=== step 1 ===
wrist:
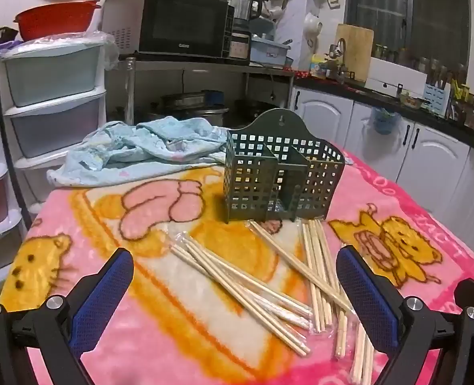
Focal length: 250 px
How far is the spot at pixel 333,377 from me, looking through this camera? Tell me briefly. About 0.173 meters.
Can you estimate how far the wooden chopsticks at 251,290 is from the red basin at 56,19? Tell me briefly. Close to 0.792 meters.
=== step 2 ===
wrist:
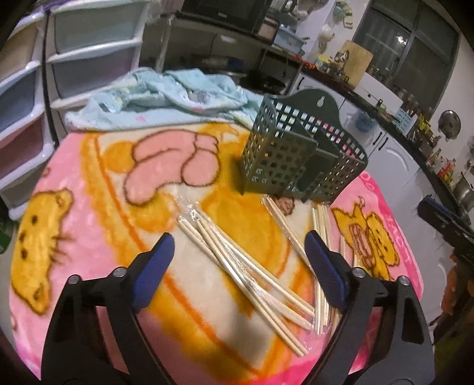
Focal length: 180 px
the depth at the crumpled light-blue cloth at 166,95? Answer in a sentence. I'd say 0.320 meters.
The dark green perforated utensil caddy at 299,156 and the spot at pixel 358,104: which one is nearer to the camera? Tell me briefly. Closer: the dark green perforated utensil caddy at 299,156
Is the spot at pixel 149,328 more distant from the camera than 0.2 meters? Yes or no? No
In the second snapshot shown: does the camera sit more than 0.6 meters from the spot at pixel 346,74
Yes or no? Yes
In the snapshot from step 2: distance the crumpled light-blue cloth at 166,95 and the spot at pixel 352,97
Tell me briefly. About 1.344 meters apart.
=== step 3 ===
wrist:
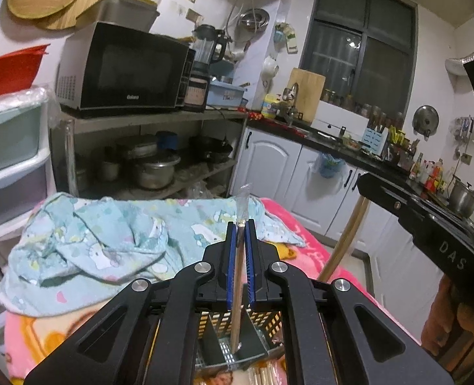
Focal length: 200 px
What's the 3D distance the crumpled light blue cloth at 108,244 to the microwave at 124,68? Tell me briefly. Just about 0.490 meters.
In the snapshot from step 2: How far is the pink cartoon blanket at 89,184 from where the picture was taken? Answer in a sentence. It's about 0.179 meters away.
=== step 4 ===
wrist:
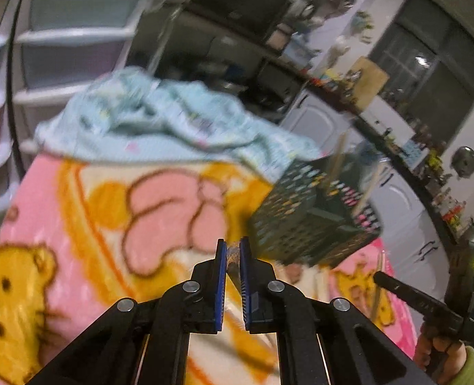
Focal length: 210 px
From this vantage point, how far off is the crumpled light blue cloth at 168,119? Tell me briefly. Roughly 0.327 meters.
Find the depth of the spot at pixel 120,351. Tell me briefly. 0.044 meters.
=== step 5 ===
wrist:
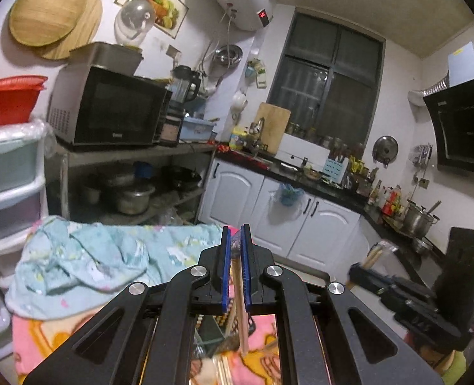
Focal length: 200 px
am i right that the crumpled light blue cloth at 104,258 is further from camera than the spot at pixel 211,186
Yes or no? No
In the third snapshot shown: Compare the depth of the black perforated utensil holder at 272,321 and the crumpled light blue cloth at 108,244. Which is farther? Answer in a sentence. It's the crumpled light blue cloth.
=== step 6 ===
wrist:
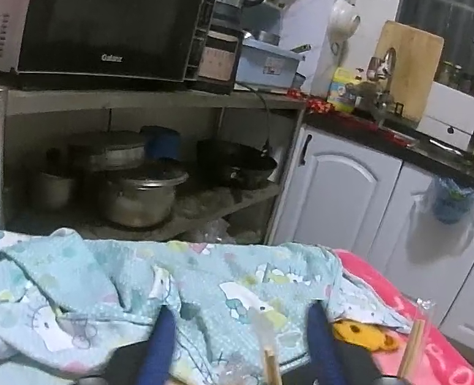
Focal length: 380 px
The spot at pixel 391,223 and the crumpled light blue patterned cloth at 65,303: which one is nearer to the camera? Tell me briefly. The crumpled light blue patterned cloth at 65,303, I think.
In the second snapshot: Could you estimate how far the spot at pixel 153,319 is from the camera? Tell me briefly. Roughly 0.119 meters.
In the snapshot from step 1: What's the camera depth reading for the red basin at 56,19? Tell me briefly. 0.417 meters, roughly.
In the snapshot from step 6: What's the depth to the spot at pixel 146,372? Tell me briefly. Around 0.083 meters.
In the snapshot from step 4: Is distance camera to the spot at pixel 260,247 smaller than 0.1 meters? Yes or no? No
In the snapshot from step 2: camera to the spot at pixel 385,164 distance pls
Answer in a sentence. The spot at pixel 385,164 sits about 1.074 meters away.
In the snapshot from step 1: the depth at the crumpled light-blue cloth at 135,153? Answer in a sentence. It's about 0.484 meters away.
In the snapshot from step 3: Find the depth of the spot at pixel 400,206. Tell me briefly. Maybe 0.102 meters.
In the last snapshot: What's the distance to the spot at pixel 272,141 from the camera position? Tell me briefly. 1.537 meters, roughly.
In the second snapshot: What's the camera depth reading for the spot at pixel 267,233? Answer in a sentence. The camera is 0.224 meters from the spot at pixel 267,233.
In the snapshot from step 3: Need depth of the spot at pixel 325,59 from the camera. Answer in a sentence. The depth is 1.559 meters.
